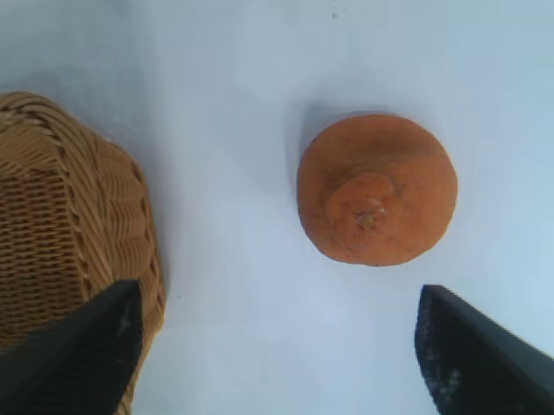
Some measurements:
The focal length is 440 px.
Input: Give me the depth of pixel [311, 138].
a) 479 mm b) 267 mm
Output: b) 267 mm
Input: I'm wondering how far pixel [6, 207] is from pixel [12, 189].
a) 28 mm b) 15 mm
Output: b) 15 mm
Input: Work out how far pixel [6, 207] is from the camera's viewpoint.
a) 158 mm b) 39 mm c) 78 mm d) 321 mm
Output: d) 321 mm
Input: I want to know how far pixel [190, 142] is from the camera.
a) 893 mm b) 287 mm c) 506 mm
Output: b) 287 mm
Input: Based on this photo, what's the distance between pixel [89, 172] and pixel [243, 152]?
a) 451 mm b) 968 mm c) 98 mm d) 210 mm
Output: c) 98 mm
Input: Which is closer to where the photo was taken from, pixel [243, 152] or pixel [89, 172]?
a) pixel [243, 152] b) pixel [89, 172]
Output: b) pixel [89, 172]
